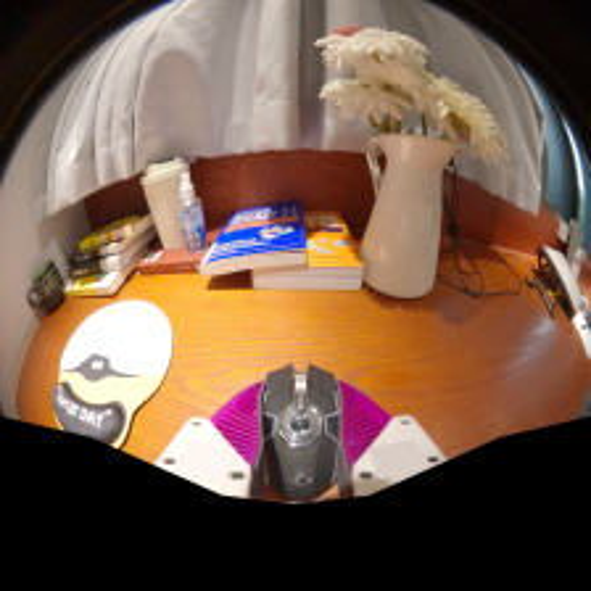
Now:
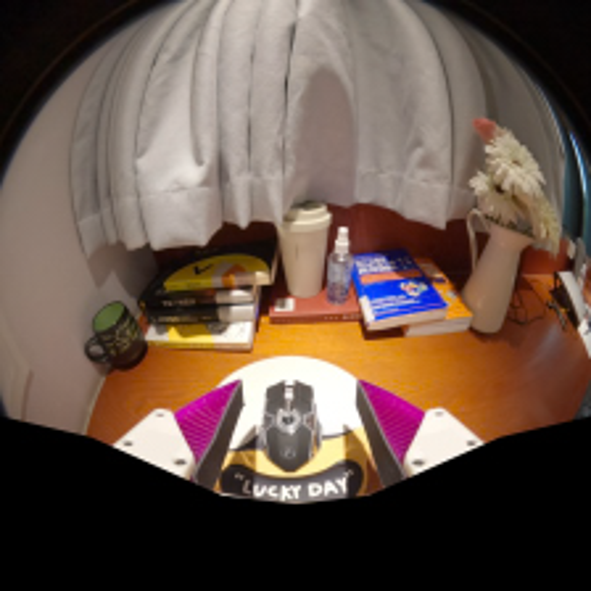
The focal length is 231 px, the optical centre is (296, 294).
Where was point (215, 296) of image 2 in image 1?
[100, 250]
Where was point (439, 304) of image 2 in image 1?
[295, 245]
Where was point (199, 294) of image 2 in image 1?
[94, 249]
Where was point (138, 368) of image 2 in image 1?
[57, 312]
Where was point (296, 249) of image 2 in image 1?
[153, 201]
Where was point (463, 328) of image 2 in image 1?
[352, 285]
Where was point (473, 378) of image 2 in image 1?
[340, 354]
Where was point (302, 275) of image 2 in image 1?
[164, 227]
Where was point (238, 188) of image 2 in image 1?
[99, 158]
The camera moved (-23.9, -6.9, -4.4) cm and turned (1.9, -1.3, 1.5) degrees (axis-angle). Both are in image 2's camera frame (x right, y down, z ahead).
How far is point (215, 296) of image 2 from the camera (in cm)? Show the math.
Match in image 1: (100, 250)
Lens distortion: too large to triangulate
Depth ≈ 37.2 cm
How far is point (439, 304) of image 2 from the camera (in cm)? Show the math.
Match in image 1: (295, 245)
Lens distortion: too large to triangulate
Depth ≈ 33.7 cm
